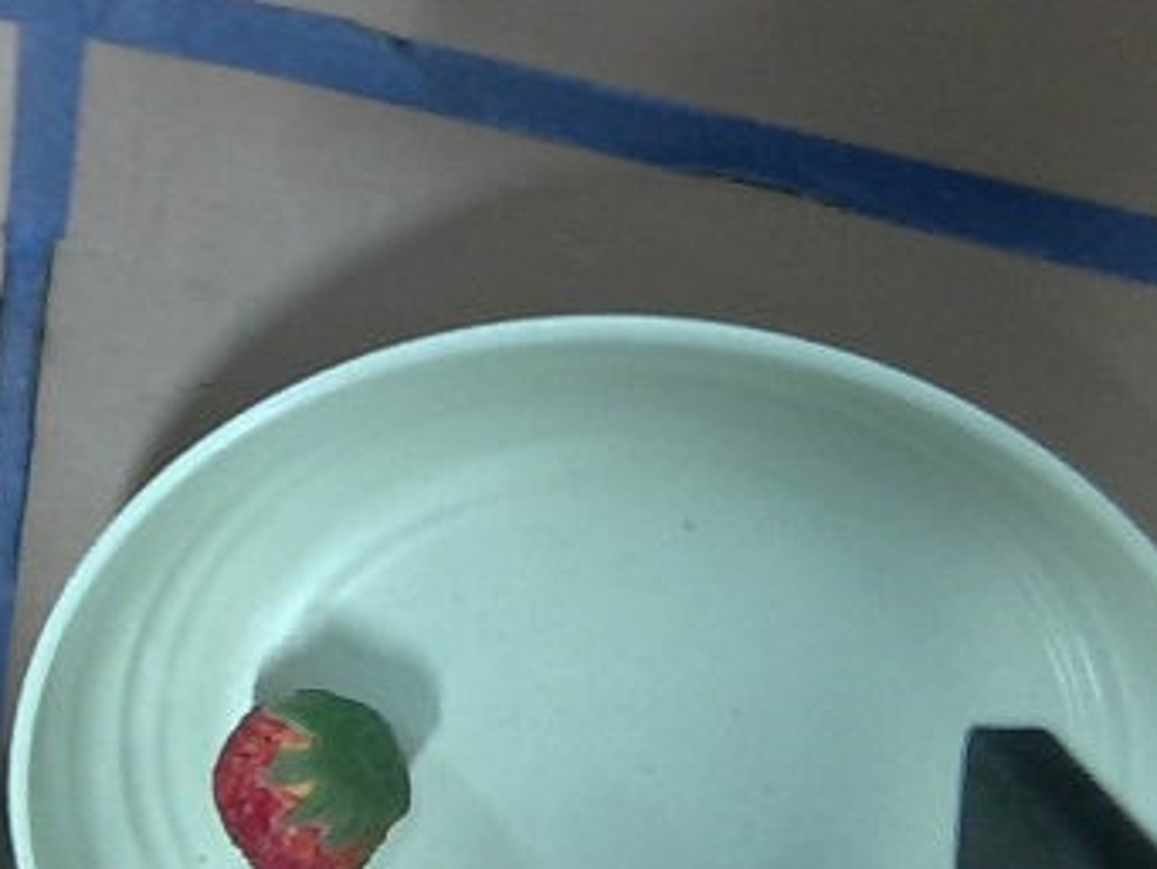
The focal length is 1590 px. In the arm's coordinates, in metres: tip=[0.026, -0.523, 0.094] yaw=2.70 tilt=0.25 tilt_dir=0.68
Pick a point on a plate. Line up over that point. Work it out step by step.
Plate: pixel (680, 588)
Going straight down, the gripper lands at: (511, 421)
Error right in the image ≈ 0.026 m
Error up in the image ≈ -0.033 m
Image right, in the arm's axes = (cos(yaw), sin(yaw)) = (cos(2.70), sin(2.70)) = (-0.904, 0.427)
Image up, in the arm's axes = (-sin(yaw), cos(yaw)) = (-0.427, -0.904)
Move = error right * image right + error up * image up = 0.026 * (-0.904, 0.427) + (-0.033) * (-0.427, -0.904) = (-0.009, 0.041) m
Target = tip + move = (0.026, -0.523) + (-0.009, 0.041) = (0.017, -0.482) m
Distance to move = sqrt((-0.009)^2 + 0.041^2) = 0.042 m
Lined up before moving (within 0.02 m)? 0.042 >= 0.02, so no
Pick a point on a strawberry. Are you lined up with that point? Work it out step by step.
Strawberry: pixel (310, 772)
Going straight down, the gripper lands at: (511, 421)
Error right in the image ≈ -0.030 m
Error up in the image ≈ -0.058 m
Image right, in the arm's axes = (cos(yaw), sin(yaw)) = (cos(2.70), sin(2.70)) = (-0.904, 0.427)
Image up, in the arm's axes = (-sin(yaw), cos(yaw)) = (-0.427, -0.904)
Move = error right * image right + error up * image up = -0.030 * (-0.904, 0.427) + (-0.058) * (-0.427, -0.904) = (0.052, 0.040) m
Target = tip + move = (0.026, -0.523) + (0.052, 0.040) = (0.078, -0.483) m
Distance to move = sqrt(0.052^2 + 0.040^2) = 0.066 m
Lined up (within 0.02 m)? 0.066 >= 0.02, so no
